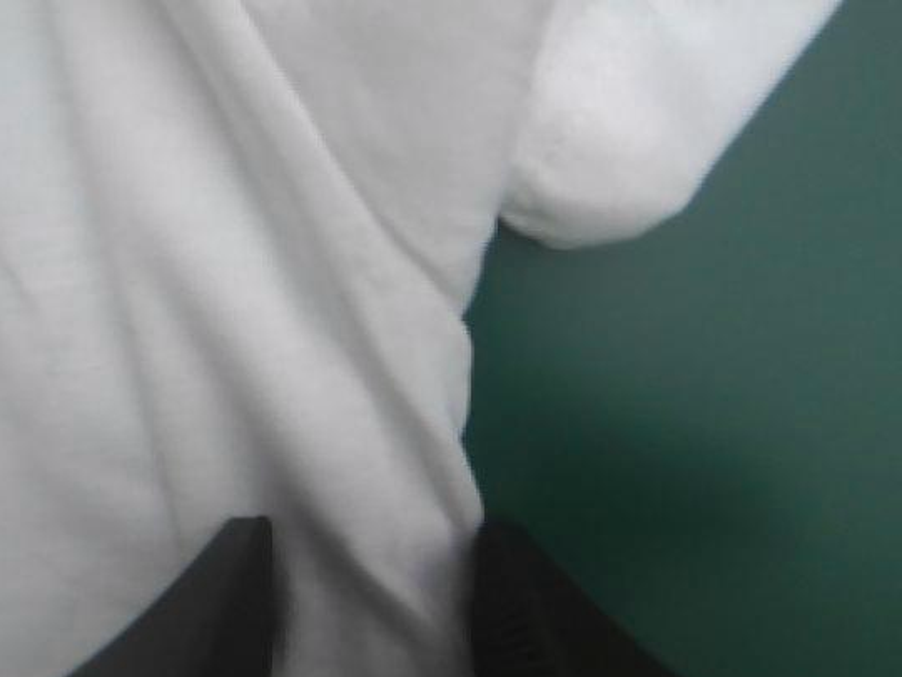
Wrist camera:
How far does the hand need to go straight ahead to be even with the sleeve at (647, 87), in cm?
0.9
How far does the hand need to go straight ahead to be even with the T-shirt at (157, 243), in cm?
1.2
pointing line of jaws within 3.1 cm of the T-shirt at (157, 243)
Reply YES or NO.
NO
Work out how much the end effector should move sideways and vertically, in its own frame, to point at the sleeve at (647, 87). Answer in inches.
right: 1.4, up: 2.7
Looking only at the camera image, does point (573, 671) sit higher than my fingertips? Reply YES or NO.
NO
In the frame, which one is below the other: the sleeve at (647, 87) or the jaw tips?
the jaw tips
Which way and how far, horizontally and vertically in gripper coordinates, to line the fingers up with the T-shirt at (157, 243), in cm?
left: 3.1, up: 4.8
